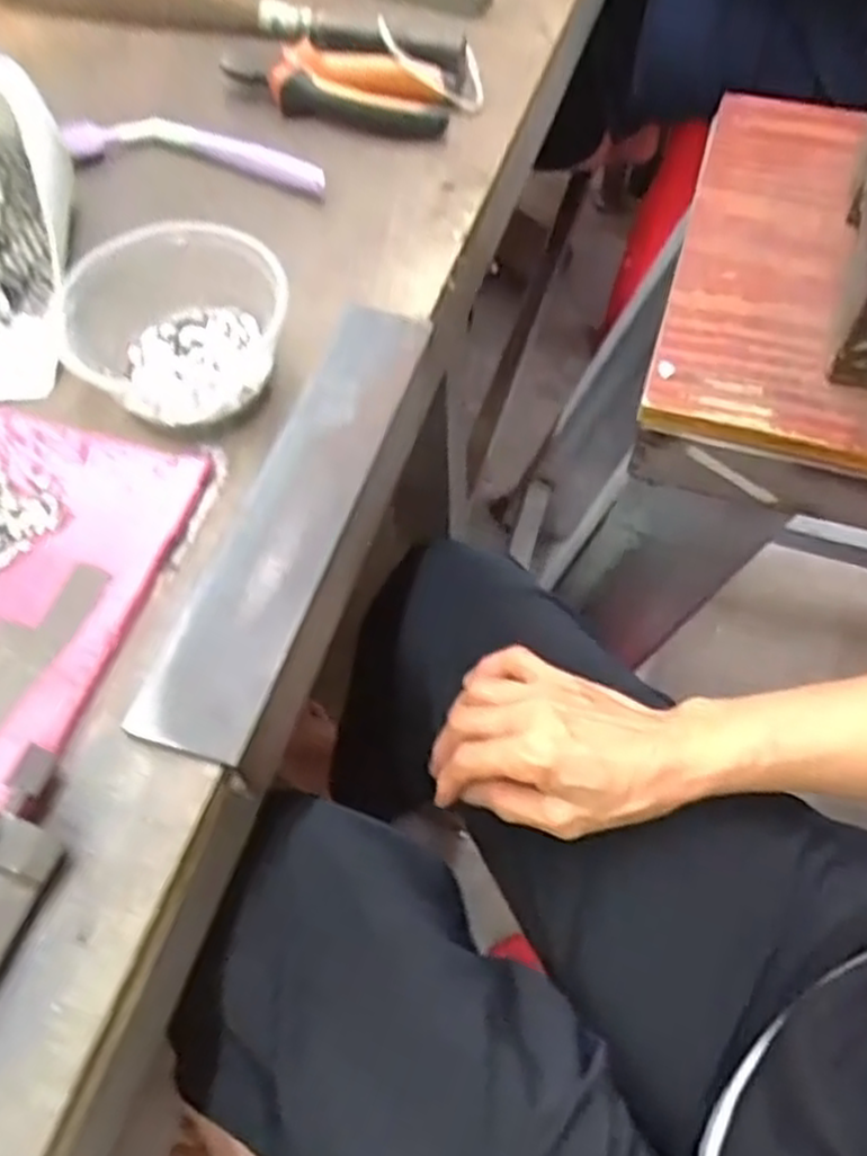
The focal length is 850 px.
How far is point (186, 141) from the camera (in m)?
0.507
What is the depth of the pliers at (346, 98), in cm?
54.2
